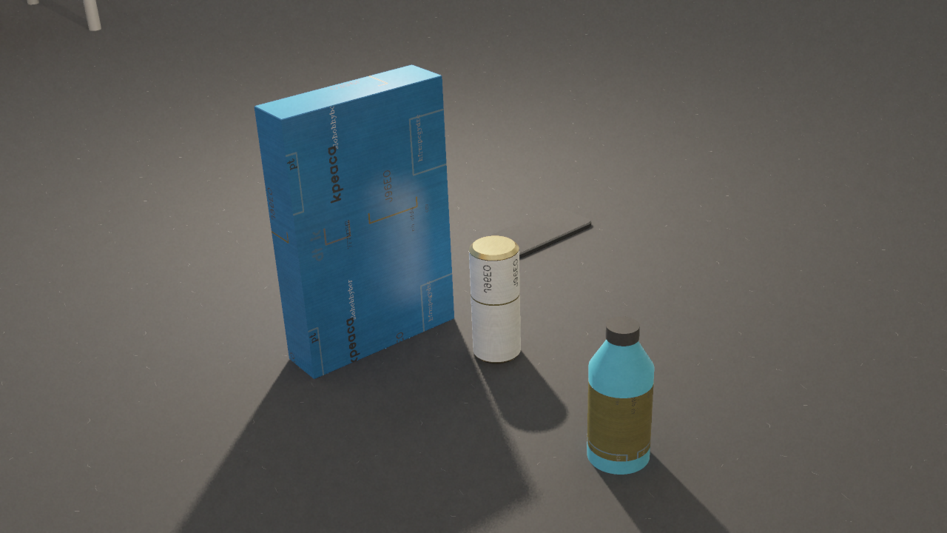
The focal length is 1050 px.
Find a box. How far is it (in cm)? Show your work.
Pixel: (359, 215)
Opposite edges: (346, 82), (383, 349)
Size in the image = sqrt((383 - 346)^2 + (349 - 82)^2) = 270 px
Actual size: about 30.2 cm
Distance = focal length * actual size / size in the image = 1050 * 30.2 / 270 = 117.4 cm
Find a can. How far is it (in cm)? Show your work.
Pixel: (495, 299)
Opposite edges: (493, 236), (496, 363)
Size in the image = sqrt((496 - 493)^2 + (363 - 236)^2) = 127 px
Actual size: about 14.0 cm
Distance = focal length * actual size / size in the image = 1050 * 14.0 / 127 = 115.7 cm
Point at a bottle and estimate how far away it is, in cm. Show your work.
Pixel: (620, 400)
Opposite edges: (616, 474), (623, 317)
Size in the image = sqrt((623 - 616)^2 + (474 - 317)^2) = 157 px
Actual size: about 15.1 cm
Distance = focal length * actual size / size in the image = 1050 * 15.1 / 157 = 101.0 cm
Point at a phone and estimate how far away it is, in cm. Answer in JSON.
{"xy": [544, 229], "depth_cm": 142.5}
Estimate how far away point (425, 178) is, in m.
1.138
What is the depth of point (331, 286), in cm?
110.8
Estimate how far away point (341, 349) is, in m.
1.147
